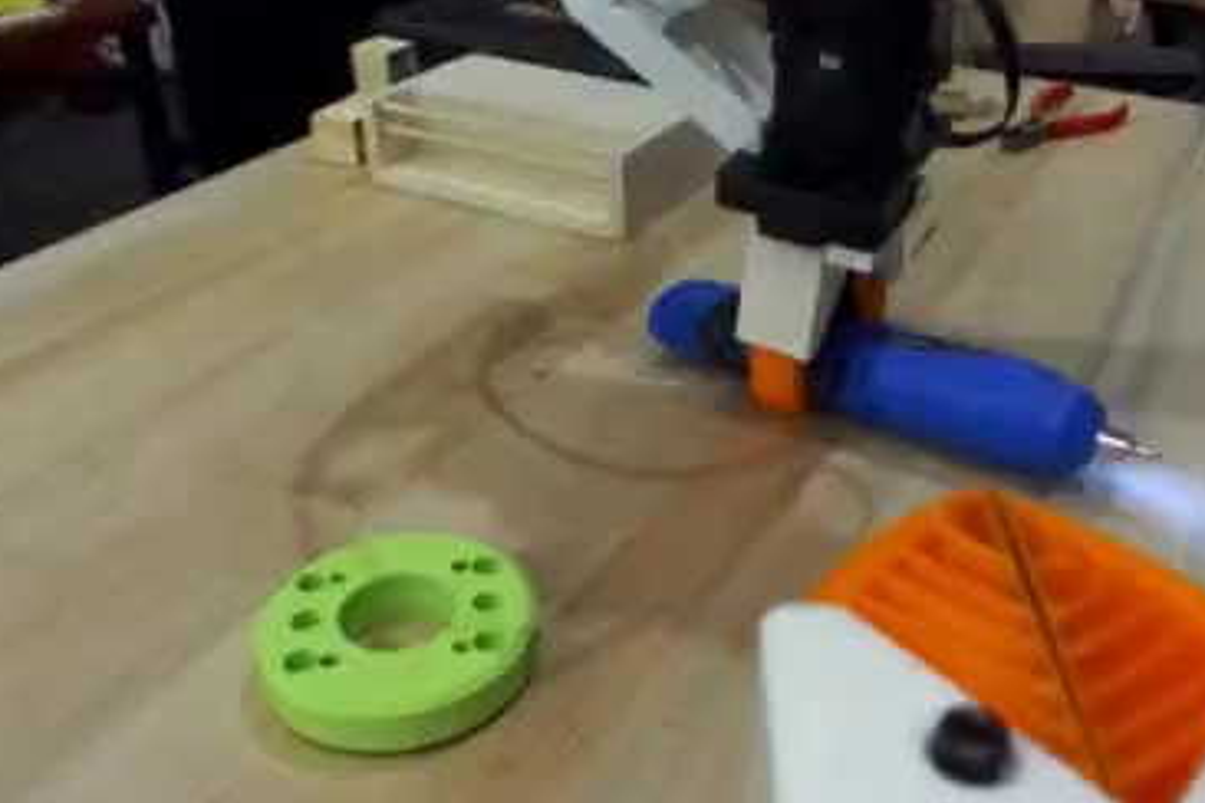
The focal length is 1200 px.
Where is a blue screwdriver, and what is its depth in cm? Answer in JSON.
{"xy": [972, 403], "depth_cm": 48.6}
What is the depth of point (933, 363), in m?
0.494
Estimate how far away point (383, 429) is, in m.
0.516
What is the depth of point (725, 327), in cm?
53.3
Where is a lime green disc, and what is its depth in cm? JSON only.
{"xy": [396, 633], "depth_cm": 40.4}
